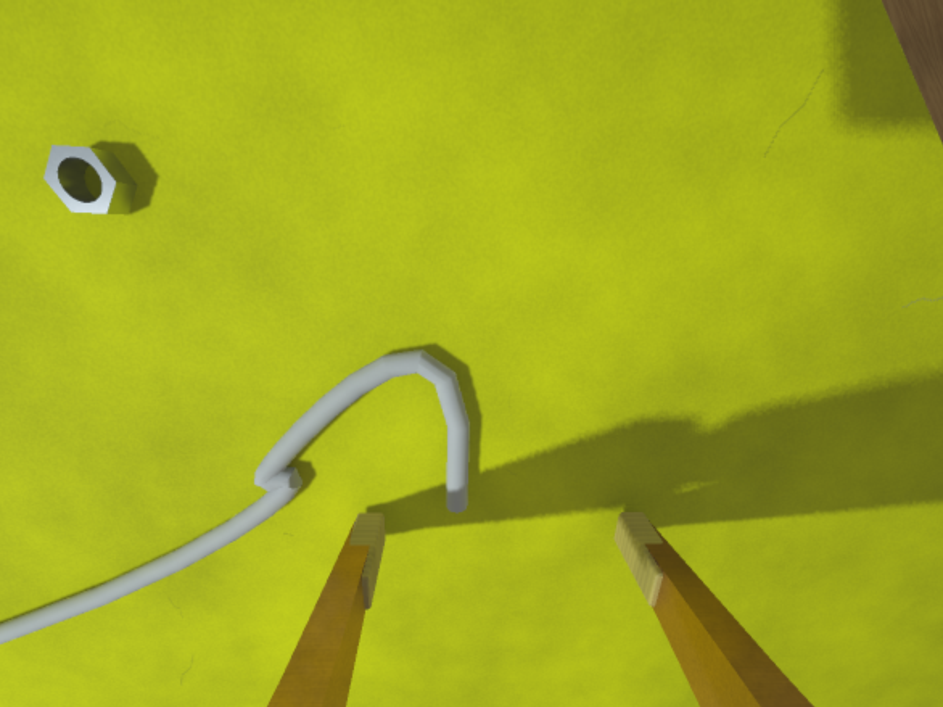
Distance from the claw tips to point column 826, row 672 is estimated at 16.8 cm.
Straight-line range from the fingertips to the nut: 14.1 cm.
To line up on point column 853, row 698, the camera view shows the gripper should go down.
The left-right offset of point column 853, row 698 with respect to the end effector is 16.3 cm to the right.
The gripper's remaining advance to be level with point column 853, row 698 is 0.5 cm.
